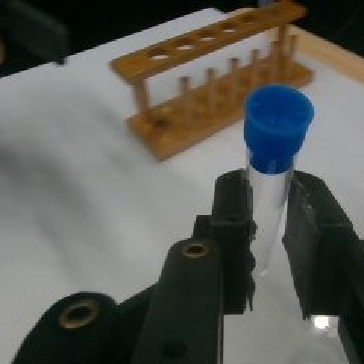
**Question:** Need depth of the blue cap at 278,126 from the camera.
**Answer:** Around 0.062 meters.

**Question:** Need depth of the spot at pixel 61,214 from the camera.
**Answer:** Around 0.315 meters.

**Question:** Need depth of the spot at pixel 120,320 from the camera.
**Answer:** Around 0.063 meters.

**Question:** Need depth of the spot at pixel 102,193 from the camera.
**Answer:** Around 0.326 meters.

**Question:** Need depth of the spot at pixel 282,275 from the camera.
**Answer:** Around 0.253 meters.

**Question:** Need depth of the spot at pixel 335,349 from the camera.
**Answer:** Around 0.210 meters.

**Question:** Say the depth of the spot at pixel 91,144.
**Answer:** Around 0.372 meters.

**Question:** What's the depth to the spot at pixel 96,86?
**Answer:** Around 0.444 meters.

